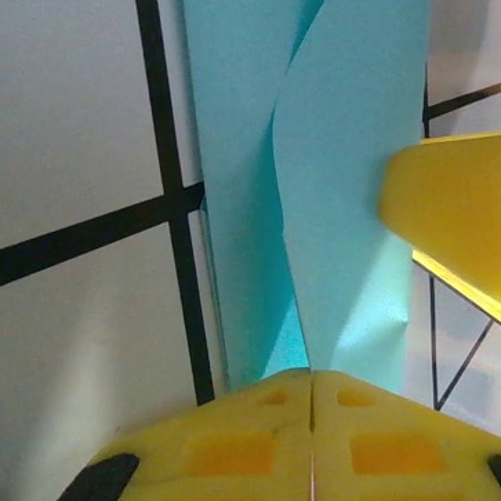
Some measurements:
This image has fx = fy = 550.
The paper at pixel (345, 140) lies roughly 4.8 cm from the fingertips.
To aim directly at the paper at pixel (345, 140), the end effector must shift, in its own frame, up.
